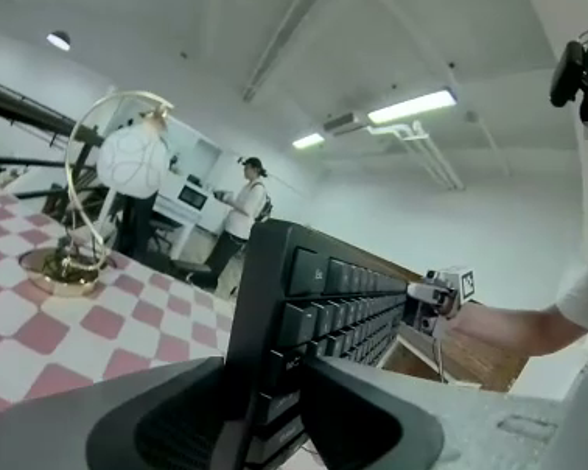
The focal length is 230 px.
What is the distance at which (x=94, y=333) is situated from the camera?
29.1 centimetres

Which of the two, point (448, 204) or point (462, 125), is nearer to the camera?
point (462, 125)

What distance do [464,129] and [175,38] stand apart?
224.60 inches

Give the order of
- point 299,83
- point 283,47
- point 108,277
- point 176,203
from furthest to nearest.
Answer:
point 299,83, point 283,47, point 176,203, point 108,277

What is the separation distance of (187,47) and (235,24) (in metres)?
1.943

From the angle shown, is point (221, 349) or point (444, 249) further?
point (444, 249)

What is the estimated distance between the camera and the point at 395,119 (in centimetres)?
278.0

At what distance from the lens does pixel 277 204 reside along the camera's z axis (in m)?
6.245

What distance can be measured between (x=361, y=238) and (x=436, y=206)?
1.498 meters

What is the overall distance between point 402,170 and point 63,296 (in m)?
4.827

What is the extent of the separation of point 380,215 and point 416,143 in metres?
1.727

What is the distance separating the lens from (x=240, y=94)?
17.317ft

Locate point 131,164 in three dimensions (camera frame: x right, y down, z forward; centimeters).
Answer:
(-26.6, -12.0, 32.7)

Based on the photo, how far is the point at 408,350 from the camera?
2796 mm

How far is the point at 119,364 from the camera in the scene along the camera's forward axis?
274 mm

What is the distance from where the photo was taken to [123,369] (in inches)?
10.68

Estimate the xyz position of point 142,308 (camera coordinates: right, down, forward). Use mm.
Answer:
(-329, 163, 440)

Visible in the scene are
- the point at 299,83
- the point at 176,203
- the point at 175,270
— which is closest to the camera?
the point at 175,270

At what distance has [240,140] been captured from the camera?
5.603m

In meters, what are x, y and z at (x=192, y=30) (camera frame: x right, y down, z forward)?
(-1.858, -4.012, 3.467)

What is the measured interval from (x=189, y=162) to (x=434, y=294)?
665.5cm

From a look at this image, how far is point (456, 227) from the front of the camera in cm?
295.3

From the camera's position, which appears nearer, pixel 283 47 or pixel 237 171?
pixel 283 47
